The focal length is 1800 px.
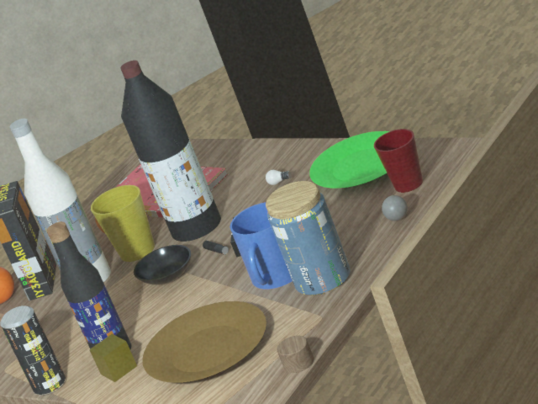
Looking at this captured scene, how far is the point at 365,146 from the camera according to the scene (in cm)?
302.2

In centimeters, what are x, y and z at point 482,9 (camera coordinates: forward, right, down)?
(553.8, 65.7, -59.0)

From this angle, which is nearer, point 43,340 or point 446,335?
point 446,335

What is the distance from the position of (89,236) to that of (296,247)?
42.4 cm

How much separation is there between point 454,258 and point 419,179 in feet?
1.887

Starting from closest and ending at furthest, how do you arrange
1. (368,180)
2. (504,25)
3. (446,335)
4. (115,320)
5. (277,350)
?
1. (446,335)
2. (277,350)
3. (115,320)
4. (368,180)
5. (504,25)

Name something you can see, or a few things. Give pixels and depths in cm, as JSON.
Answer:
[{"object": "can", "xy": [33, 350], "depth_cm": 265.7}, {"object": "plate", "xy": [203, 342], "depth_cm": 267.2}]

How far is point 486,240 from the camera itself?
2360 mm

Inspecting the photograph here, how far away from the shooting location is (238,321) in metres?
2.681

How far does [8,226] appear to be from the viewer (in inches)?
114.11

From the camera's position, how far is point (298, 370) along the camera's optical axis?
2529 mm

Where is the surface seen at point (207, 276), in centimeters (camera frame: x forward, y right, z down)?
(284.3, -9.7, 11.7)

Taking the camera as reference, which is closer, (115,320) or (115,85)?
(115,320)

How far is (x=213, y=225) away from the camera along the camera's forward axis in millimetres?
2964

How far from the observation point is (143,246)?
2.954m

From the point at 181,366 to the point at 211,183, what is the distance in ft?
1.730

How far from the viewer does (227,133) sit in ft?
17.702

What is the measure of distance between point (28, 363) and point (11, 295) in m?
0.335
